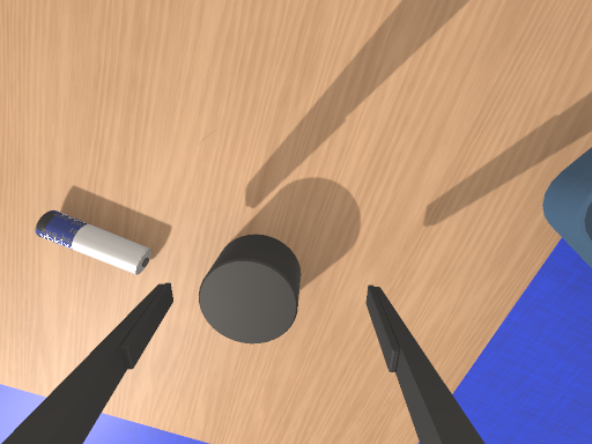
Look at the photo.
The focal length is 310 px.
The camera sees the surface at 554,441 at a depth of one hundred ninety-two millimetres.
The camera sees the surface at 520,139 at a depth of one hundred thirty-two millimetres.
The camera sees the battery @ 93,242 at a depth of one hundred forty-eight millimetres.
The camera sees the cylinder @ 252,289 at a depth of one hundred thirty-four millimetres.
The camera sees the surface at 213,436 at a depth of two hundred nine millimetres.
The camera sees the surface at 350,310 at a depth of one hundred sixty-seven millimetres.
